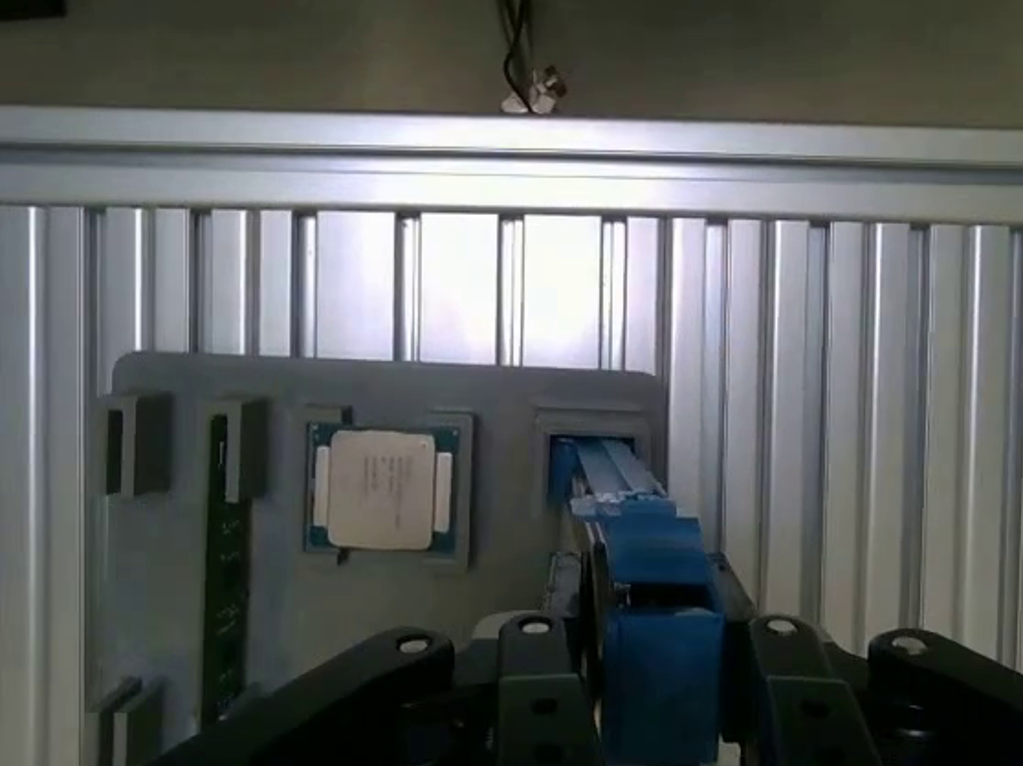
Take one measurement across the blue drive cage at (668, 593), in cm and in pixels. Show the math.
Actual span ≈ 2.0 cm
Opposite edges: (596, 608), (716, 584)
Span in pixels = √((716 - 596)² + (608 - 584)²) = 122 px
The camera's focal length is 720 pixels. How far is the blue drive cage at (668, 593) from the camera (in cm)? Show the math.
Distance = focal length × actual span / span in pixels = 720 × 2.0 / 122 = 11.8 cm
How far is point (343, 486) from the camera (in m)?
0.257
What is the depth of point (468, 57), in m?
1.065
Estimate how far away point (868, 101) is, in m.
1.088
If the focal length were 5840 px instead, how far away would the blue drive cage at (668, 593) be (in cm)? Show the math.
Distance = focal length × actual span / span in pixels = 5840 × 2.0 / 122 = 95.7 cm
